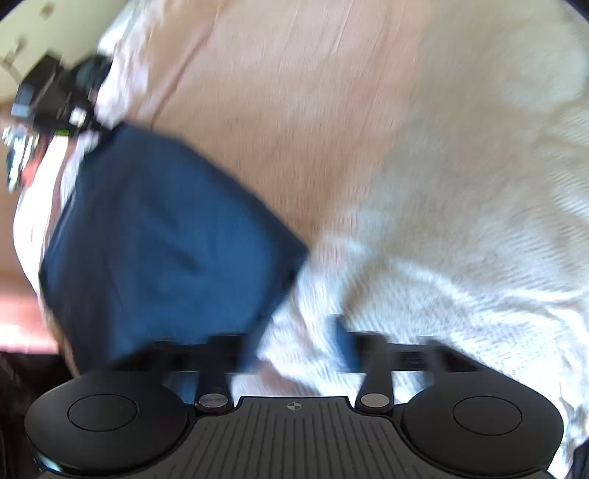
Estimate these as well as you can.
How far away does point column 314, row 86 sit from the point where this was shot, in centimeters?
25.7 centimeters.
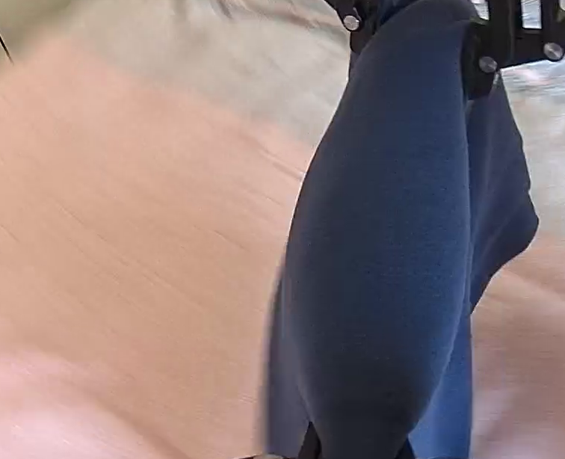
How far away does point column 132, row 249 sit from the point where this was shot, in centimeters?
61.1 centimeters.
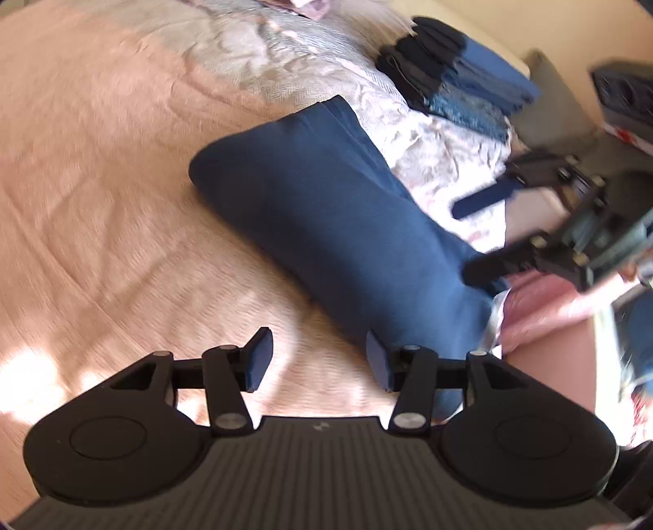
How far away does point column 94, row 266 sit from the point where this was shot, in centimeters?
20.0 centimeters.
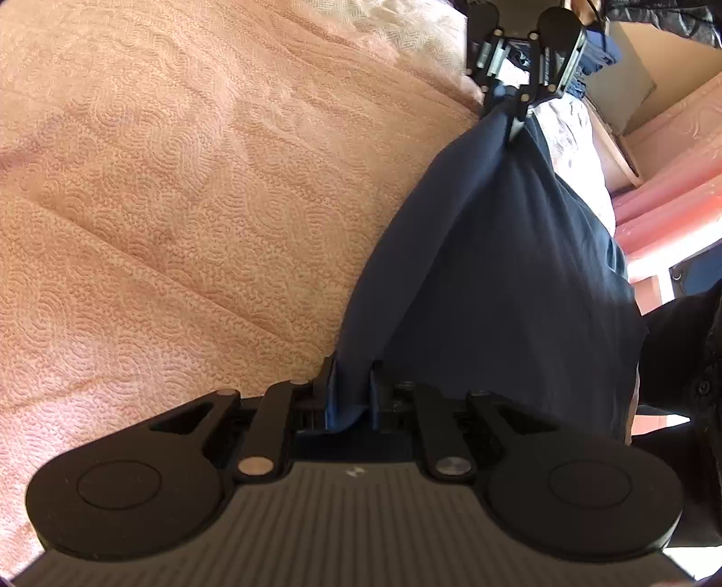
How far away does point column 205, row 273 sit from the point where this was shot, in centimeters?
14.3 centimeters.
